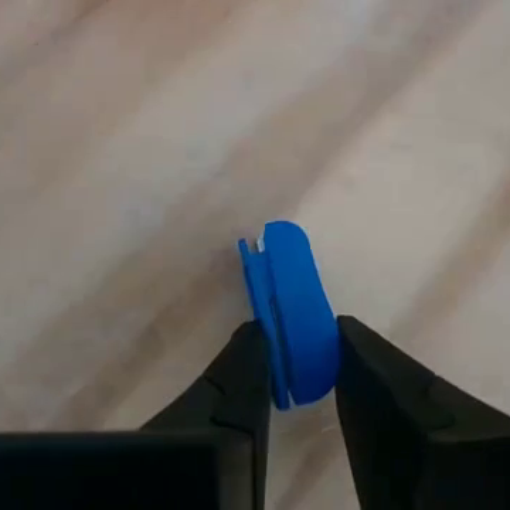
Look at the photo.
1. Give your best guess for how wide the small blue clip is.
Approximately 16 millimetres.
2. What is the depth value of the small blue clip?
Maybe 98 millimetres.
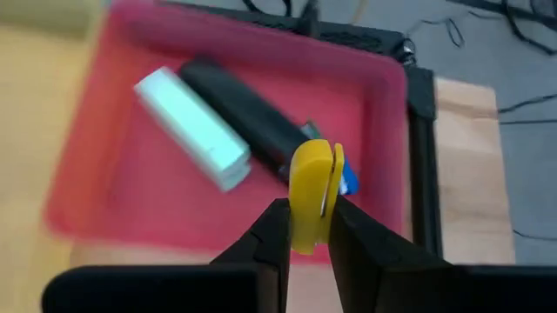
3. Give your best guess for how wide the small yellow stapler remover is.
Approximately 15 millimetres.
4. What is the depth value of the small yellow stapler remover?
Maybe 87 millimetres.
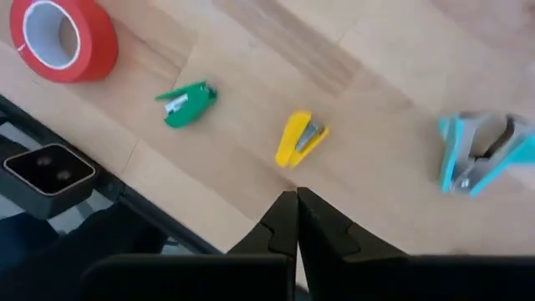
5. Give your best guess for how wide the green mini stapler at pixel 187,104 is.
Approximately 25 millimetres.
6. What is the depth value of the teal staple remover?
Maybe 172 millimetres.
